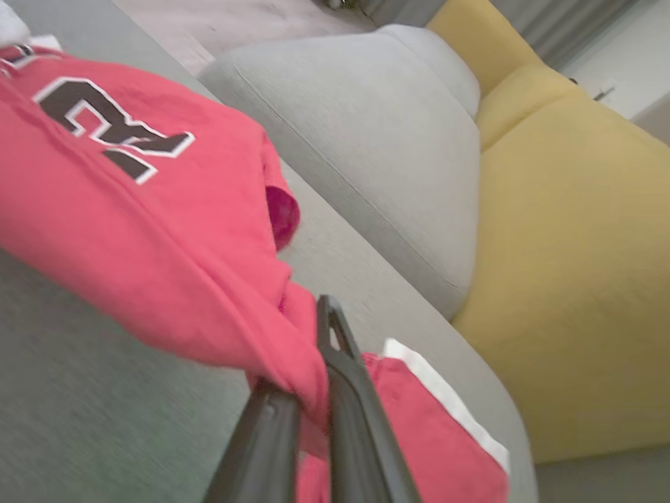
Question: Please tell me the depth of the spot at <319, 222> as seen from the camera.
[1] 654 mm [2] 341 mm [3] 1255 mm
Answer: 2

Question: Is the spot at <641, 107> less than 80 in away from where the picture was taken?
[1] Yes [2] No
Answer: 1

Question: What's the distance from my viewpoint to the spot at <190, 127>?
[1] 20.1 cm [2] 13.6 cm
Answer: 1

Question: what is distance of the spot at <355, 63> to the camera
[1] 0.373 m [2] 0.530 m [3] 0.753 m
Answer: 3

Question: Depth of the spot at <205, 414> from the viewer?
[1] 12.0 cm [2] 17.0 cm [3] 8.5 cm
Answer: 2

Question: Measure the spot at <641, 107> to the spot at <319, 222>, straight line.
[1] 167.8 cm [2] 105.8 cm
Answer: 1

